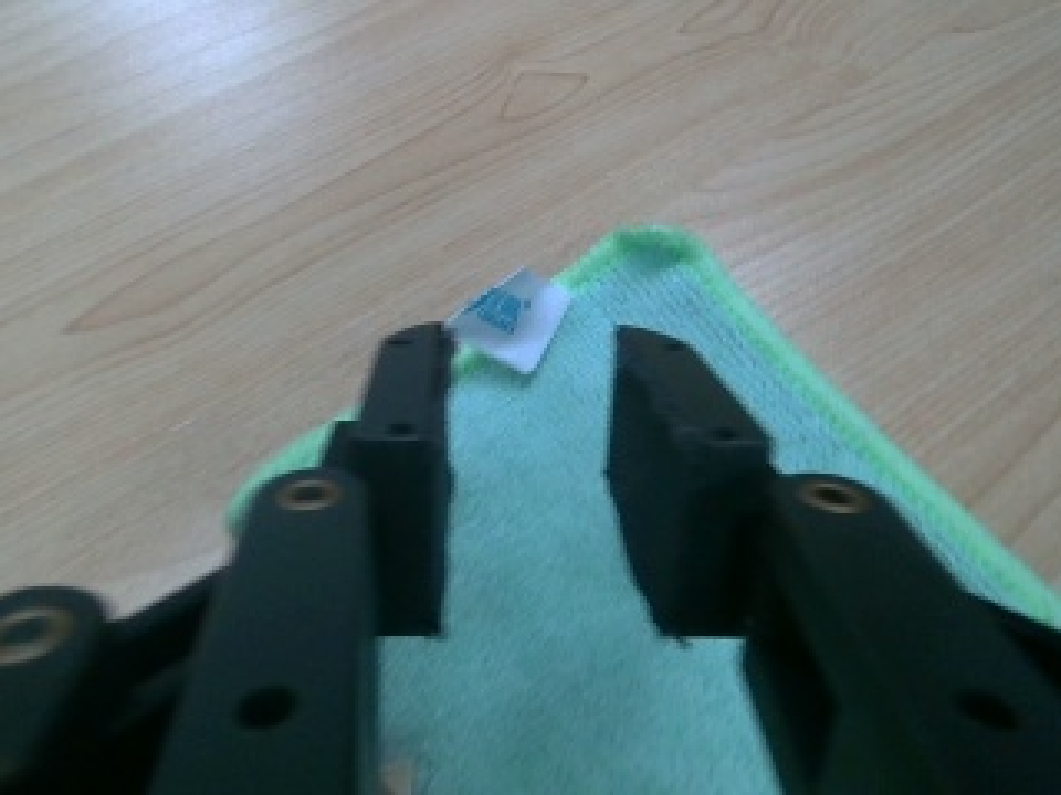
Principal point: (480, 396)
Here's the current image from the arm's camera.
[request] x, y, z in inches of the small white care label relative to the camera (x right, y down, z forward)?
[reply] (0.2, -0.7, 6.6)
